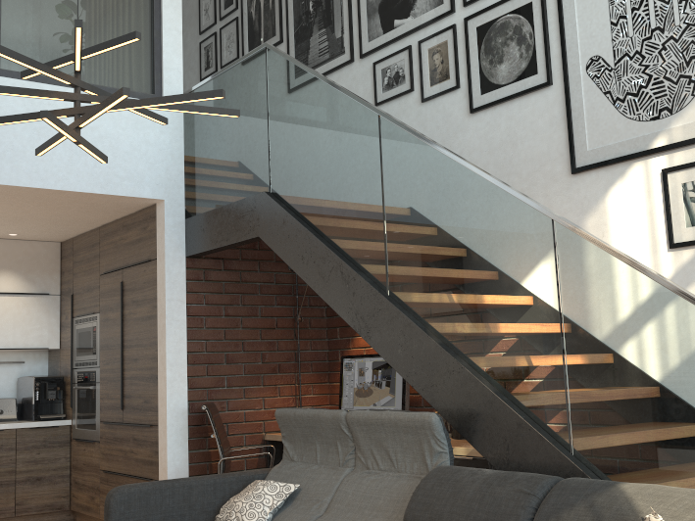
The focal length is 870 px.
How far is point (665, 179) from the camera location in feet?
14.7

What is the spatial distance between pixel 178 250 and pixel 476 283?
275 cm

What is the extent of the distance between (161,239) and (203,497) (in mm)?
2128

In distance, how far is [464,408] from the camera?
3.86m

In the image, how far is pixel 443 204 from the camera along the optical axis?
408 cm

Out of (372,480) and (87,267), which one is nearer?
(372,480)

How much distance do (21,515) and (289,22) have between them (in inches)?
181

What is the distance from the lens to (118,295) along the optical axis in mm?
6555

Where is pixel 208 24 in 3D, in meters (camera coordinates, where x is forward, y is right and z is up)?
(8.46, -1.37, 2.32)

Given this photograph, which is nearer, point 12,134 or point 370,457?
point 370,457

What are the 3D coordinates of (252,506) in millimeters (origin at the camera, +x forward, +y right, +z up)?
(4284, -469, -1212)

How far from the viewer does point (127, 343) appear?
637cm

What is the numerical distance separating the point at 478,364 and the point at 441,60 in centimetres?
264

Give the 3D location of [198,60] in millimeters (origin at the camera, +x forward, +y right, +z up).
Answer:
(8612, -1494, 2010)

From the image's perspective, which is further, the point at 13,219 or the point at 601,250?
the point at 13,219

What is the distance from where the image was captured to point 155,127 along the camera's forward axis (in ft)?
19.7

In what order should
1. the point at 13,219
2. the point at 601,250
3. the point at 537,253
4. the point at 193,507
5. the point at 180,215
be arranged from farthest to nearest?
the point at 13,219 → the point at 180,215 → the point at 193,507 → the point at 537,253 → the point at 601,250

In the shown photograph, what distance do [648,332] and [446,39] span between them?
3116mm

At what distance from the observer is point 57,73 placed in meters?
2.87

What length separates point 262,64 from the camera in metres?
5.42

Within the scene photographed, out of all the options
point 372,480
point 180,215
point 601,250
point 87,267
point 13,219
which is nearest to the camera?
point 601,250

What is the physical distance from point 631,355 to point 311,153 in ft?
7.58

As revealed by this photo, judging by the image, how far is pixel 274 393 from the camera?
635 cm
